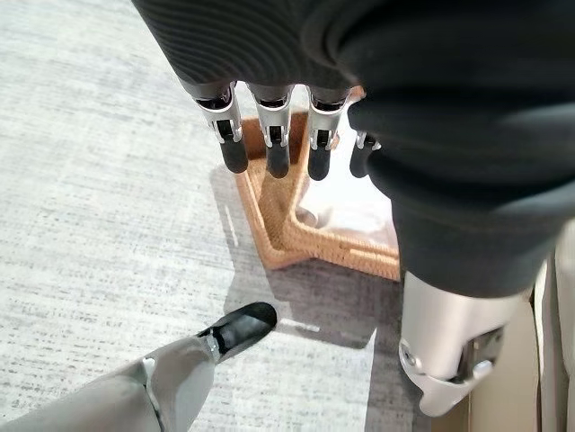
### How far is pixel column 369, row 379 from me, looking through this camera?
I'd say 0.550 metres.

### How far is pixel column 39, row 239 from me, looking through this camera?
I'd say 0.530 metres.

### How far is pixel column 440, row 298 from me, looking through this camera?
I'd say 0.074 metres.

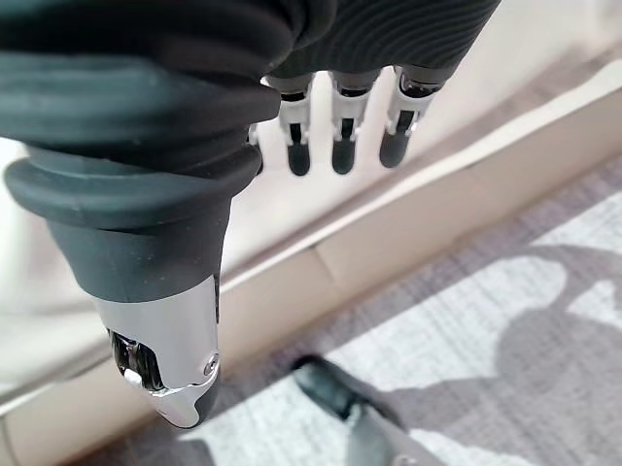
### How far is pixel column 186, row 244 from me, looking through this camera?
I'd say 0.063 metres.

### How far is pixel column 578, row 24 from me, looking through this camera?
I'd say 0.300 metres.

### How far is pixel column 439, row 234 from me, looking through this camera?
I'd say 0.371 metres.

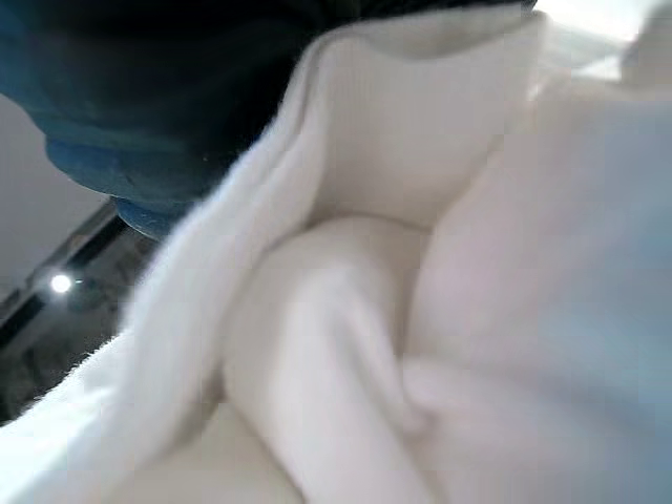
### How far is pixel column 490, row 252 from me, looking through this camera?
I'd say 0.069 metres.

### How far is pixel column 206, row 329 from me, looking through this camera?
I'd say 0.061 metres.

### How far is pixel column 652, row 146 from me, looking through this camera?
I'd say 0.062 metres.

